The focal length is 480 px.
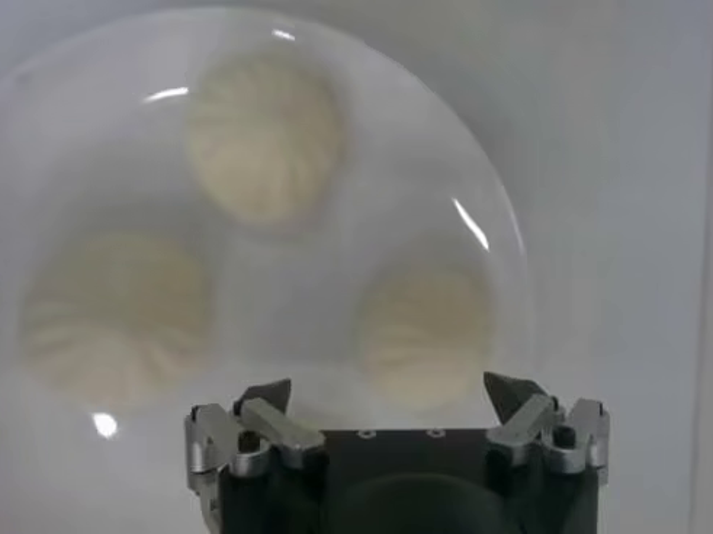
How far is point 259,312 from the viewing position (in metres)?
0.26

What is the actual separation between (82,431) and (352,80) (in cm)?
22.9

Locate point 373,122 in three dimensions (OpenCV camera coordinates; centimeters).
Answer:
(1.0, -8.3, 27.7)

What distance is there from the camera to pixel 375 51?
0.911ft

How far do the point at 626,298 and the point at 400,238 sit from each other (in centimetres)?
18.6

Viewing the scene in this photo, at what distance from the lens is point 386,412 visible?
0.28 meters

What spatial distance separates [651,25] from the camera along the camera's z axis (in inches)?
14.03

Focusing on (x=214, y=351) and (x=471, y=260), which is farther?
(x=471, y=260)

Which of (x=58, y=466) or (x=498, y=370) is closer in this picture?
(x=58, y=466)

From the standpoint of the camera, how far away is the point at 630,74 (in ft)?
1.15

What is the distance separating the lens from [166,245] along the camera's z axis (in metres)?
0.24

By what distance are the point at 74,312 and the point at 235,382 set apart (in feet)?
0.28

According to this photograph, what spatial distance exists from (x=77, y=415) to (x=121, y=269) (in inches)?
2.86

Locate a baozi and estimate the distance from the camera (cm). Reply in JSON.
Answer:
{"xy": [426, 337], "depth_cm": 28.9}

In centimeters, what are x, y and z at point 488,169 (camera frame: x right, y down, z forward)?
(8.4, -6.2, 30.3)

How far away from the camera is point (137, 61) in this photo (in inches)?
9.52

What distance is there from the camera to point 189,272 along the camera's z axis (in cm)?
24.7

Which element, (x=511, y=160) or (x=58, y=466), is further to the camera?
(x=511, y=160)
